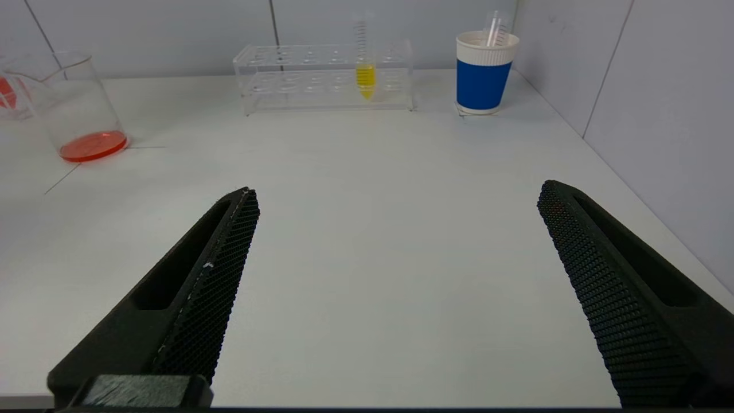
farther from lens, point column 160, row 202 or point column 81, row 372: point column 160, row 202
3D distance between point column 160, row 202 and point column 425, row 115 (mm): 335
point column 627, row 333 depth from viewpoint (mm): 79
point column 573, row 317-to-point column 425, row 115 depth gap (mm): 258
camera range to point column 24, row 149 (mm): 459
